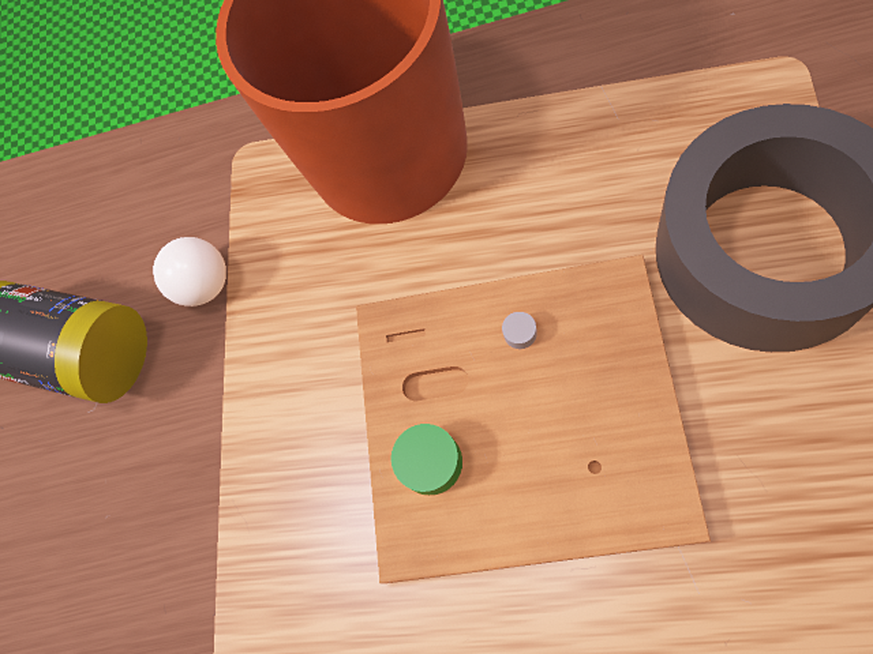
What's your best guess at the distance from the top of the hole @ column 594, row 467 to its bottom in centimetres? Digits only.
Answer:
0.6
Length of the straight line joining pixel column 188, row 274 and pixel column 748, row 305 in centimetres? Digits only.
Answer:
28.8
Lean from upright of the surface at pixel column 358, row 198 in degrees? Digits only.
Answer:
3
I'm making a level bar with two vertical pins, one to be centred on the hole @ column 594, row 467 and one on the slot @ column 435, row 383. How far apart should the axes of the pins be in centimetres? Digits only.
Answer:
9.1
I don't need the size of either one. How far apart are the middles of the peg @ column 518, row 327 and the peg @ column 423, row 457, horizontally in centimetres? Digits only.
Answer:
8.2
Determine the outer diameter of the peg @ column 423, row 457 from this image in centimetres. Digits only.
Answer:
3.3
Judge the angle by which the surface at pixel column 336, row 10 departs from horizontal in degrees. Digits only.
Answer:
88
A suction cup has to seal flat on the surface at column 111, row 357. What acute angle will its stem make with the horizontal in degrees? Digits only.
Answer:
0
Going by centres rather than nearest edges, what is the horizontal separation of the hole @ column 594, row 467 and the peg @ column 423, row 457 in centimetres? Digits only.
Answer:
8.1
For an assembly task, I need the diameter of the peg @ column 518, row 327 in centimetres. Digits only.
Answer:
1.7
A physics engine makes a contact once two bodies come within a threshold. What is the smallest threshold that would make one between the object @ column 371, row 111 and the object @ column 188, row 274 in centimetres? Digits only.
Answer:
6.6
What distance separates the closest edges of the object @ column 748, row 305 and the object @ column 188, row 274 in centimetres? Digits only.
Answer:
24.2
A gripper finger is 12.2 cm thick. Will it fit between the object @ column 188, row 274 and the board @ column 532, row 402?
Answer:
No
